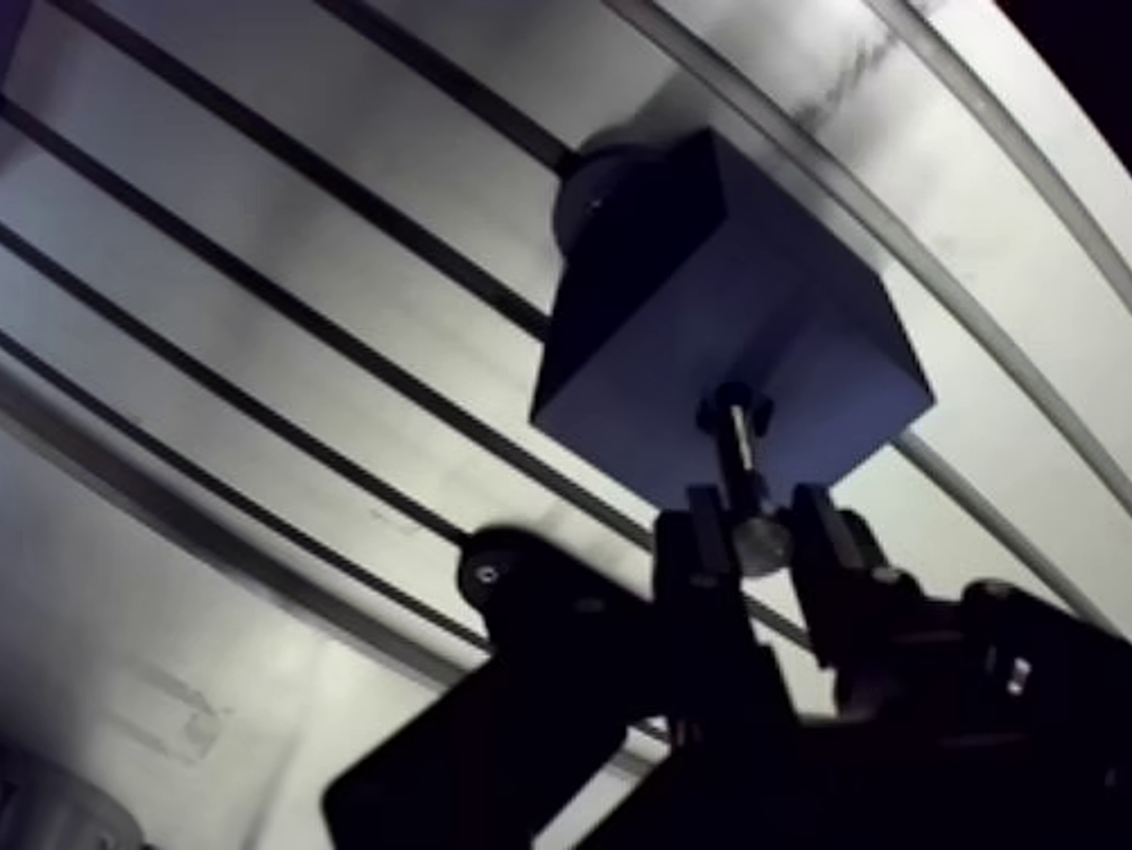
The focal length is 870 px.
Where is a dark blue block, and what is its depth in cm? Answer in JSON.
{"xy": [717, 292], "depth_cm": 19.4}
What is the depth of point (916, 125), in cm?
23.3
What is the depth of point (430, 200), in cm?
25.8
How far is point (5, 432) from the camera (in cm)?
30.8
